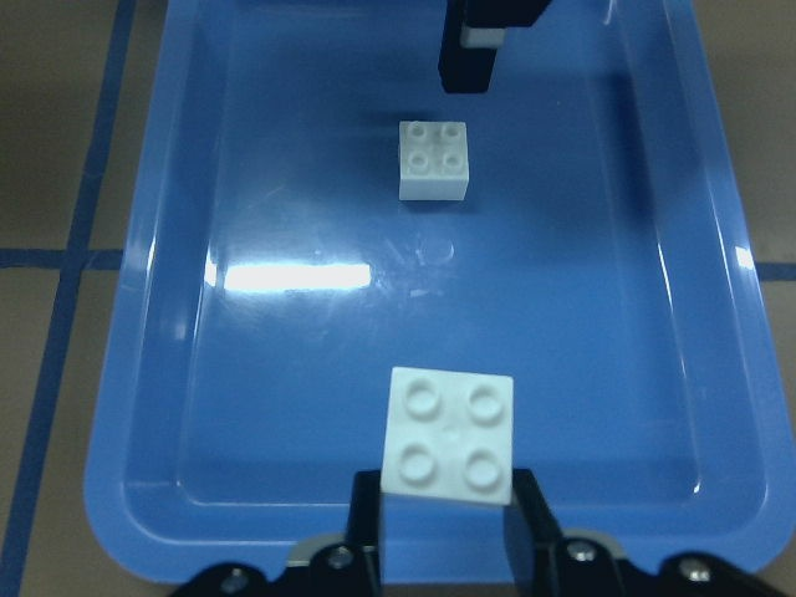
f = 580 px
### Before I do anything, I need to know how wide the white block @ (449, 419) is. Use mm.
31 millimeters.

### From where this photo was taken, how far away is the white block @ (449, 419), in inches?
5.7 inches.

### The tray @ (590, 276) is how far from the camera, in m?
0.270 meters.

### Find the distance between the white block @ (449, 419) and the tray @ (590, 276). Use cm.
15.2 centimeters.

